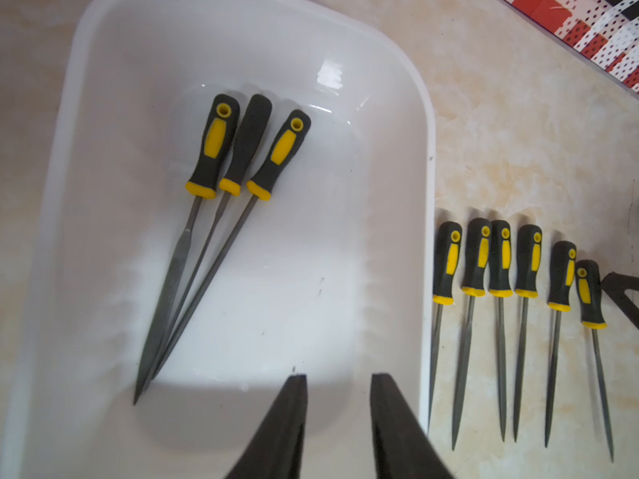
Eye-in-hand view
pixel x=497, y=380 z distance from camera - 224 millimetres
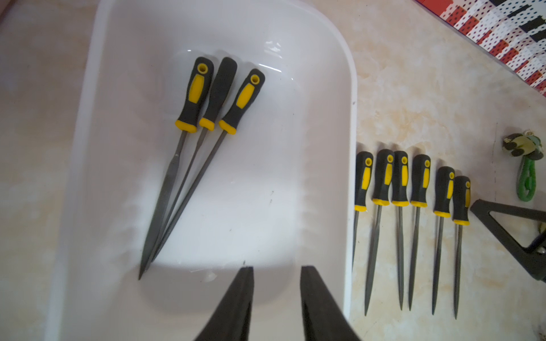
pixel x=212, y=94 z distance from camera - 162 millimetres
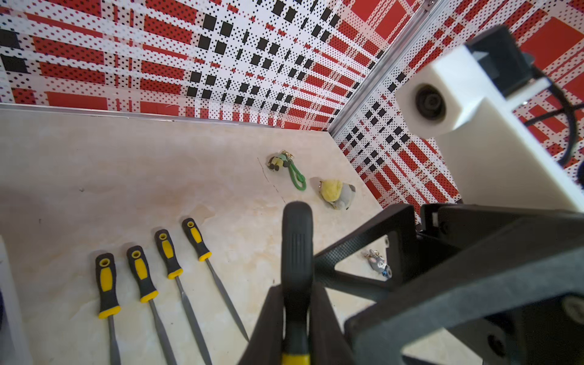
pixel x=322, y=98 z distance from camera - 656 millimetres
